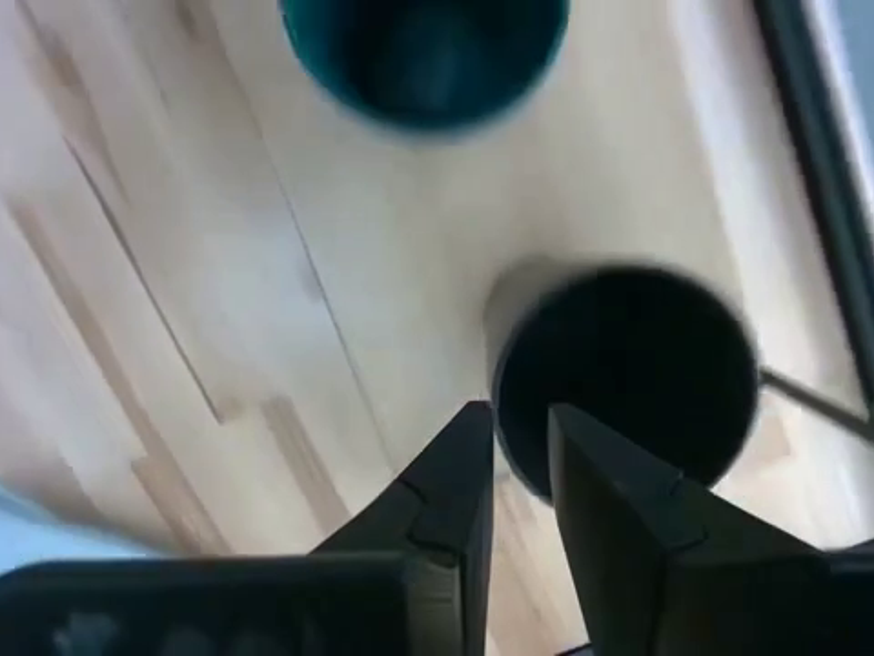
sideways alignment to the dark teal tapered cup seen at <430, 64>: Left by 3.3 cm
the dark teal tapered cup seen at <430, 64> depth along approach from the gripper tips: 20.0 cm
wrist cam up-down from the gripper axis to the dark teal tapered cup seen at <430, 64>: Up by 7.2 cm
